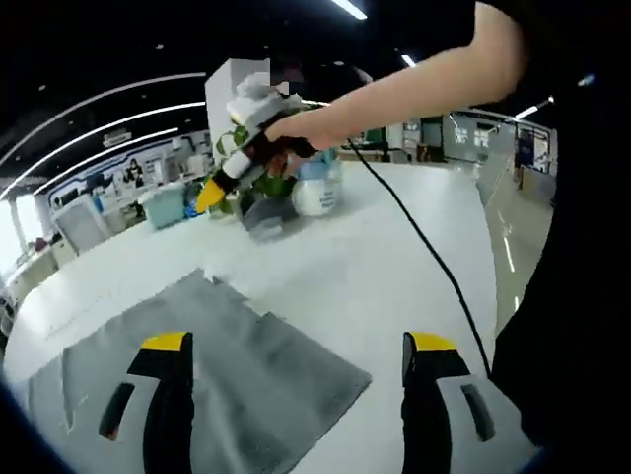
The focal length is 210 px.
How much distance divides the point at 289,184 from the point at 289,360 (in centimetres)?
38.5

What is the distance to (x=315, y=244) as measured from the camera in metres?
0.39

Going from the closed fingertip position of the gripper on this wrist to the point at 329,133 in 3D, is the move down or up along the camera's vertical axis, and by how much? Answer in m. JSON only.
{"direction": "up", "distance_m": 0.174}

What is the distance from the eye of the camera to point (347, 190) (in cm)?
71.7

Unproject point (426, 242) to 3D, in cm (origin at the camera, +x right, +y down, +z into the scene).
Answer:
(22.5, 0.4, 34.3)

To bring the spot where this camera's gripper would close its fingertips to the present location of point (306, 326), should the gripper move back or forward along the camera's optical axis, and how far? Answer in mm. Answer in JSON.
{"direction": "forward", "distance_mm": 97}

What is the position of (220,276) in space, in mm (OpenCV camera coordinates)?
(-143, 61, 327)

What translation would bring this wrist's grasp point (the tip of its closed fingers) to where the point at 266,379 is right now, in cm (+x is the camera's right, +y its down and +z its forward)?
(-3.4, 8.1, 3.9)

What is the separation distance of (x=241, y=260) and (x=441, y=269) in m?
0.34

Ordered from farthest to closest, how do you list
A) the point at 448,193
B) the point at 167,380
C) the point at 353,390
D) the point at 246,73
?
1. the point at 246,73
2. the point at 448,193
3. the point at 353,390
4. the point at 167,380

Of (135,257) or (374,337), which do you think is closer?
(374,337)

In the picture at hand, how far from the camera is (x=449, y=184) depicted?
2.351ft

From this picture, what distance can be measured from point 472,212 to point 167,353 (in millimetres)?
654

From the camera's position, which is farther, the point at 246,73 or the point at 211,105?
the point at 211,105

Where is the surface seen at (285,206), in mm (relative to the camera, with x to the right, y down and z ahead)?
(-46, -75, 466)

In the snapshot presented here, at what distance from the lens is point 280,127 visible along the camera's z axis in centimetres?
22.6

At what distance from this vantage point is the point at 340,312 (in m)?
0.23

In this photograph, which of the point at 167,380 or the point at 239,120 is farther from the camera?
the point at 239,120

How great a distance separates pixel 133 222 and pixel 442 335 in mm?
5482

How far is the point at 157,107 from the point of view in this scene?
3161 millimetres

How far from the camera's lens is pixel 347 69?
1.12m

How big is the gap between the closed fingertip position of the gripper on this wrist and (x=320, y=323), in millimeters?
109

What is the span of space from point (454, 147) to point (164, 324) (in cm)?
692.8

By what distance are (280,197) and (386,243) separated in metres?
0.25

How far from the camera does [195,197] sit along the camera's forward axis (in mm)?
691

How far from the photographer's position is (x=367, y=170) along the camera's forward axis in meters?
1.05

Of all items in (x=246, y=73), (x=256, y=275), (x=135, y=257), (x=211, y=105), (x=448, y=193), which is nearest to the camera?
(x=256, y=275)
